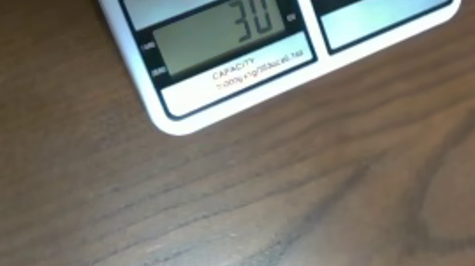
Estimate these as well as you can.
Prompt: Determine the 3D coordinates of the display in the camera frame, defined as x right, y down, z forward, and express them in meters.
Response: [-0.011, -0.041, 0.229]

